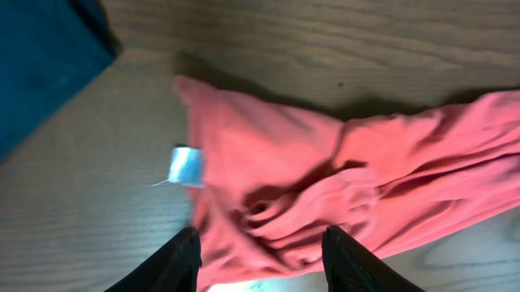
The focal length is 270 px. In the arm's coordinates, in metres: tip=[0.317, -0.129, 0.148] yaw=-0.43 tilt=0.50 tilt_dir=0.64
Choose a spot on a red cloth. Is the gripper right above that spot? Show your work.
Red cloth: pixel (398, 177)
Where the gripper would land: (221, 181)
Error right in the picture ≈ 0.187 m
Error up in the picture ≈ -0.003 m
Picture right, in the arm's axes = (cos(yaw), sin(yaw)) = (cos(-0.43), sin(-0.43)) = (0.909, -0.417)
Picture up, in the arm's axes = (-sin(yaw), cos(yaw)) = (0.417, 0.909)
Move = error right × picture right + error up × picture up = 0.187 × (0.909, -0.417) + (-0.003) × (0.417, 0.909) = (0.169, -0.081) m
New position = tip + move = (0.317, -0.129) + (0.169, -0.081) = (0.486, -0.210) m
Distance to move = √(0.169² + (-0.081)²) = 0.187 m
Lined up (within 0.02 m)? 0.187 ≥ 0.02, so no
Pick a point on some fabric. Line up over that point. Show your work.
Fabric: pixel (57, 52)
Where the gripper would land: (221, 181)
Error right in the picture ≈ -0.114 m
Error up in the picture ≈ 0.095 m
Picture right, in the arm's axes = (cos(yaw), sin(yaw)) = (cos(-0.43), sin(-0.43)) = (0.909, -0.417)
Picture up, in the arm's axes = (-sin(yaw), cos(yaw)) = (0.417, 0.909)
Move = error right × picture right + error up × picture up = -0.114 × (0.909, -0.417) + 0.095 × (0.417, 0.909) = (-0.064, 0.134) m
New position = tip + move = (0.317, -0.129) + (-0.064, 0.134) = (0.253, 0.005) m
Distance to move = √((-0.064)² + 0.134²) = 0.148 m
Lined up before the move (within 0.02 m)? 0.148 ≥ 0.02, so no
